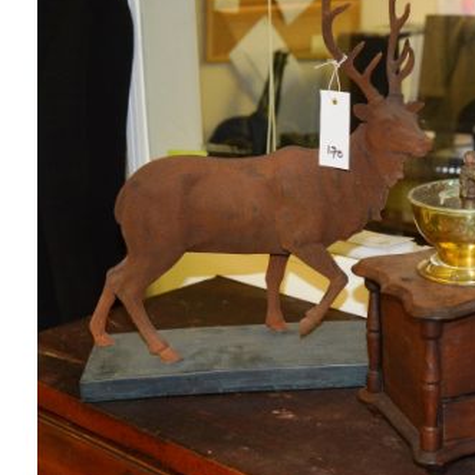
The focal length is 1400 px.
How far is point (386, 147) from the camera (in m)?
1.055
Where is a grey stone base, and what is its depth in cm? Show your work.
Position in the image: (228, 360)
Edge pixels: (82, 375), (363, 352)
Span in the image = √((363 - 82)² + (375 - 352)²) = 282 px
Physical span ≈ 22.3 cm
Distance from the camera = focal length × physical span / span in the image = 1400 × 22.3 / 282 = 110.7 cm
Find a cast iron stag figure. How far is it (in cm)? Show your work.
Position in the image: (267, 197)
Edge pixels: (89, 326), (419, 102)
Span in the image = √((419 - 89)² + (326 - 102)²) = 399 px
Physical span ≈ 30.8 cm
Distance from the camera = focal length × physical span / span in the image = 1400 × 30.8 / 399 = 108.1 cm
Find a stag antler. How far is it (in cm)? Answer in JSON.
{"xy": [333, 46], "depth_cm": 105.3}
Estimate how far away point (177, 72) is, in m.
1.467
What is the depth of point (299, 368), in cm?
109.6
